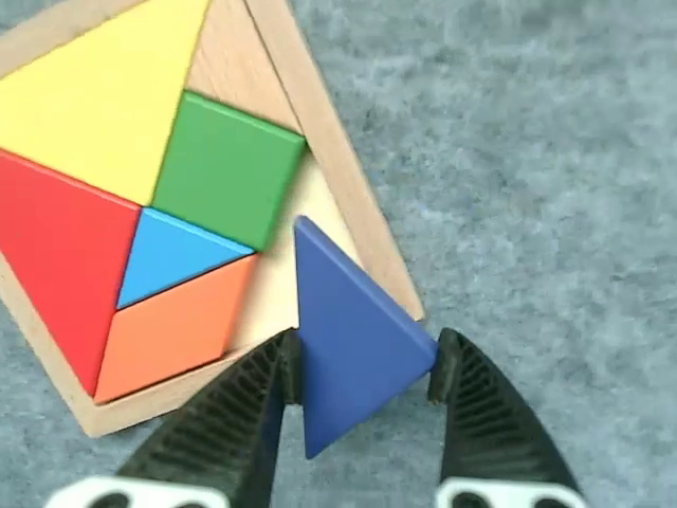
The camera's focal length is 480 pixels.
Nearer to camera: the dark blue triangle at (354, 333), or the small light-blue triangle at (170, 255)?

the dark blue triangle

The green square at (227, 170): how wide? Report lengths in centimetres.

approximately 3.7 centimetres

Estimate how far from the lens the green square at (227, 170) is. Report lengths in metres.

approximately 0.140 metres

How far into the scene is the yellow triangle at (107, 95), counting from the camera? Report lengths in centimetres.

approximately 14.0 centimetres

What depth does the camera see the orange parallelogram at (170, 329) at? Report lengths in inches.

approximately 6.1 inches

